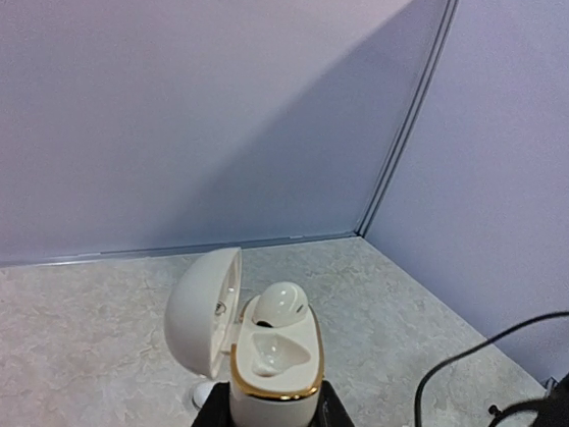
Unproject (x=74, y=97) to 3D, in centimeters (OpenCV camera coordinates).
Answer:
(-31.1, -17.6, 43.5)

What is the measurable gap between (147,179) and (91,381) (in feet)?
1.171

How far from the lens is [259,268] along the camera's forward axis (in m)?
0.713

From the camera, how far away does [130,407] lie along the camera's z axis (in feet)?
1.130

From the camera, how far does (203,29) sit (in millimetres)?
504

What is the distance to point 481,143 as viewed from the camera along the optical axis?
2.653 ft

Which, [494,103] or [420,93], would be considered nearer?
[494,103]

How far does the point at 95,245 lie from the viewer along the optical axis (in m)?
0.578

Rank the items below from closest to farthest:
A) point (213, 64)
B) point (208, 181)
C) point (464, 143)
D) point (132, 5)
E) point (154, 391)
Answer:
point (154, 391) < point (132, 5) < point (213, 64) < point (208, 181) < point (464, 143)

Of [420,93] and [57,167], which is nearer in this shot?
[57,167]

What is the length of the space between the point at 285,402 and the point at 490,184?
91.2cm

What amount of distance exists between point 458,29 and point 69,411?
3.894ft

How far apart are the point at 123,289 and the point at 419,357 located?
558 millimetres

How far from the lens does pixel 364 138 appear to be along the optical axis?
0.896 metres

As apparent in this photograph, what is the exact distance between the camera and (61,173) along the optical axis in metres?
0.478

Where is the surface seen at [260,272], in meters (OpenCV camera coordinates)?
(-0.049, 0.121, 0.706)

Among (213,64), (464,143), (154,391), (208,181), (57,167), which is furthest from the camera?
(464,143)

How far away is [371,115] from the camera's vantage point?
867mm

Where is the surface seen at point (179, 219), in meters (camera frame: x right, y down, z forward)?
(-0.208, 0.012, 0.672)

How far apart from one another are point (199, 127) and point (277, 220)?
33.6cm

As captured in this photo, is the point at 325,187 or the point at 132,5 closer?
the point at 132,5

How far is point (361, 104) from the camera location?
2.699ft

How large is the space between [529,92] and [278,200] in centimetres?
70.2
